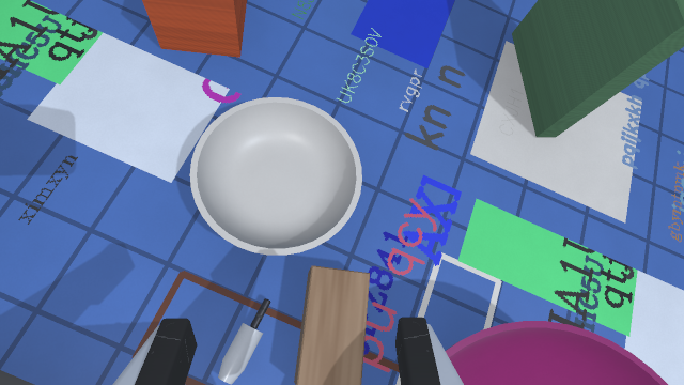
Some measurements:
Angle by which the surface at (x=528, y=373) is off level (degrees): 48
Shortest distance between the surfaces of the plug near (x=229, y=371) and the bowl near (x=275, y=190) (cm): 2.2
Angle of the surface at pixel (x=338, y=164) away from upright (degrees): 41
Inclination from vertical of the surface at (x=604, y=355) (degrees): 17
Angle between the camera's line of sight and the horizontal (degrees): 69
